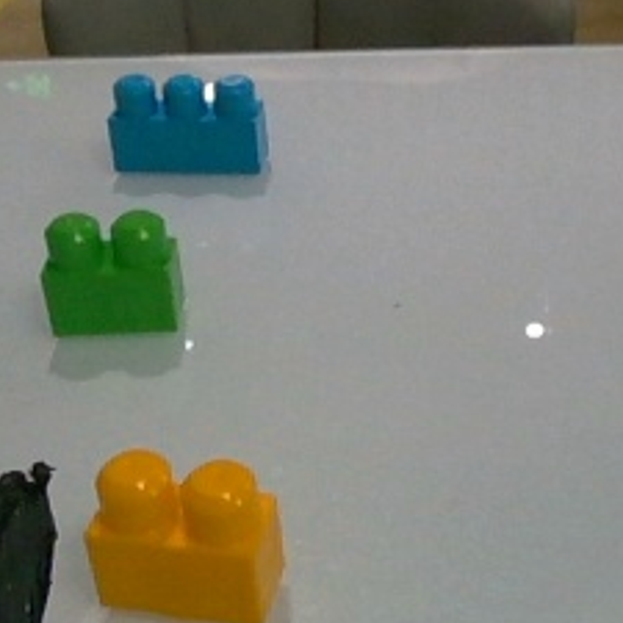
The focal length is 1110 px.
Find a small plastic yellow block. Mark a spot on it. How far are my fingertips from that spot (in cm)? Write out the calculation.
Where the fingertips would meet: pixel (468, 455), depth ≈ 10.2 cm
Small plastic yellow block: pixel (195, 549), depth ≈ 38.3 cm
Ahead = object depth - fingertip depth = 38.3 - 10.2 = 28.1 cm
Right of the fingertips ≈ -7.0 cm
Down from the fingertips ≈ 9.2 cm
Straight-line distance = sqrt(ahead^2 + right^2 + down^2) = sqrt(28.1^2 + (-7.0)^2 + 9.2^2) = 30.4 cm
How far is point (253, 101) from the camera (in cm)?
68.9
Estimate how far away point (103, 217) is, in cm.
67.0
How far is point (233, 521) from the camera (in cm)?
38.0
